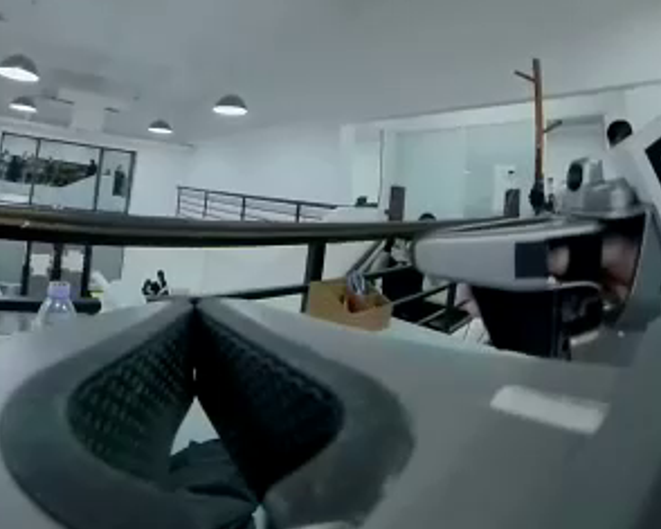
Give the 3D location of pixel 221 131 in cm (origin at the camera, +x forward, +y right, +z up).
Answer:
(732.9, -246.8, 306.8)

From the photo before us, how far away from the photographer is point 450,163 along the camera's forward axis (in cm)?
654.0

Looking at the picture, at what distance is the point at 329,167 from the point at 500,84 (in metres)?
3.18

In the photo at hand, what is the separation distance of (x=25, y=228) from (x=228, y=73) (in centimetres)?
625.2

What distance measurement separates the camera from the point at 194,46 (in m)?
4.42

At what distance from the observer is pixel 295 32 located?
4442 mm

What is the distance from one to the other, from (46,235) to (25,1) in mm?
4843

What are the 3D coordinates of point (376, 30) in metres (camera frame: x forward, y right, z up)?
(4.381, 0.920, 3.274)

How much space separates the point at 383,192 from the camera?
6708 mm

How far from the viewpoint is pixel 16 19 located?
2509 mm

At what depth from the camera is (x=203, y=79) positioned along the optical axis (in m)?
5.70

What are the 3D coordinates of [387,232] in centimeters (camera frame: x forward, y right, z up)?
(170.1, 27.0, 14.1)

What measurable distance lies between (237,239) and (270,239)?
143 mm

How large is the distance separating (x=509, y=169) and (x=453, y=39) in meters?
2.86

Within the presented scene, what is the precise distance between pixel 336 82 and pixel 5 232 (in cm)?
554.5

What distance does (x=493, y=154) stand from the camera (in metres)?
6.23

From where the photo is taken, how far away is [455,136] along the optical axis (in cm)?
642.9

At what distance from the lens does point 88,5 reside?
2.76 m
